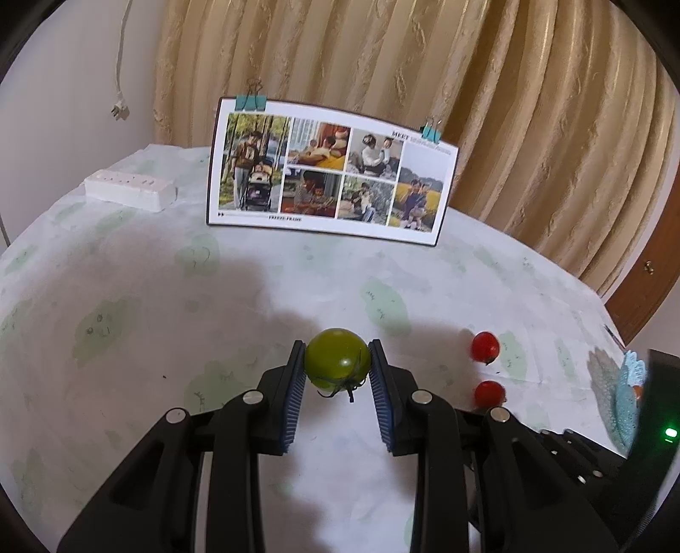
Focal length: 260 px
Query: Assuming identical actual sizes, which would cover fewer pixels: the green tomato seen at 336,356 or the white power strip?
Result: The white power strip.
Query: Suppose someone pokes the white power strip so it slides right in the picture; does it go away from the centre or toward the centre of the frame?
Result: Toward the centre.
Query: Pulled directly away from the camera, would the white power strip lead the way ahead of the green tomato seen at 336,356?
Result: Yes.
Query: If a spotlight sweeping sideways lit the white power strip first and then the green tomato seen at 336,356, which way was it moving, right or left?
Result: Right.
